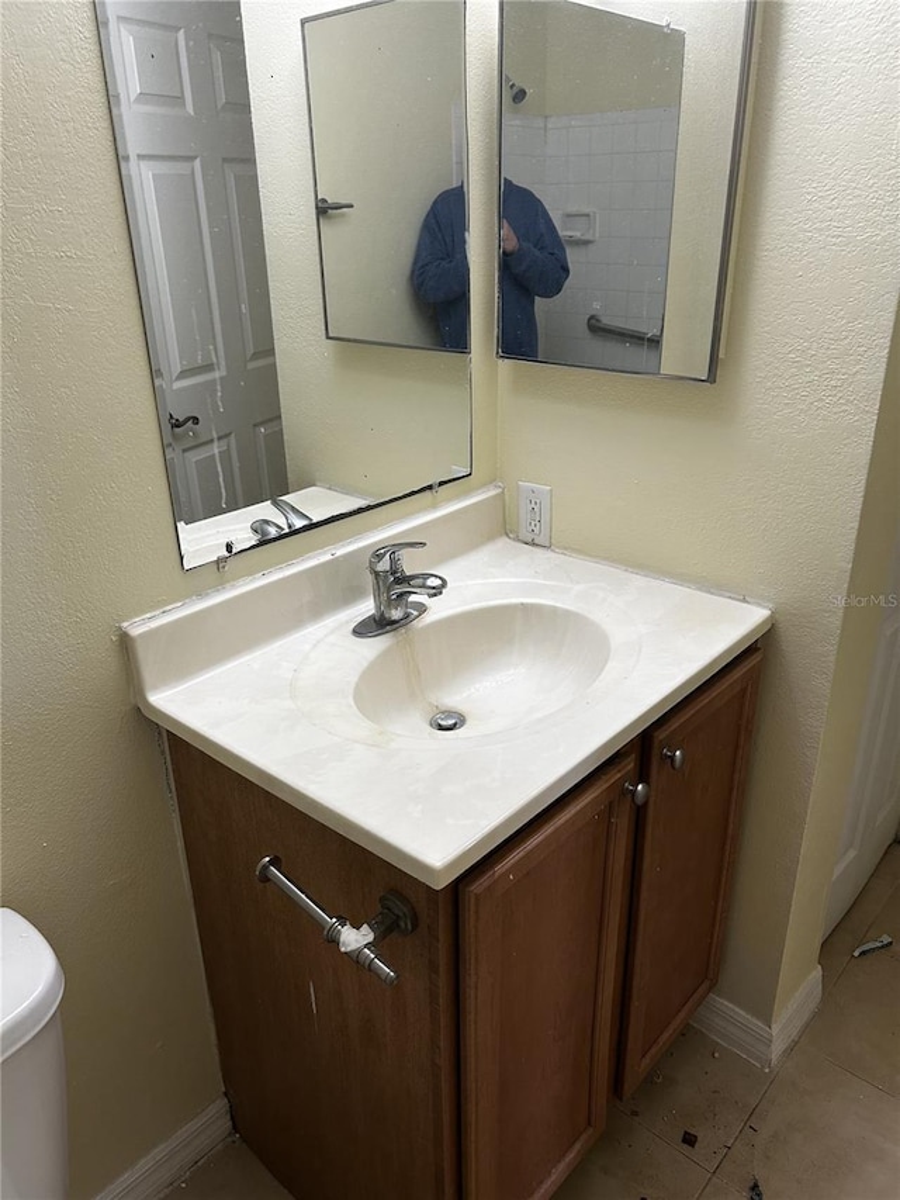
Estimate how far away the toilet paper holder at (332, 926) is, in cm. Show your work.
Edges: (255, 874), (395, 971)
Physical size ≈ 18.1 cm
Size in pixels = √((395 - 255)² + (971 - 874)²) = 170 px
Focal length ≈ 870 px
Distance = focal length × physical size / size in pixels = 870 × 18.1 / 170 = 92.6 cm
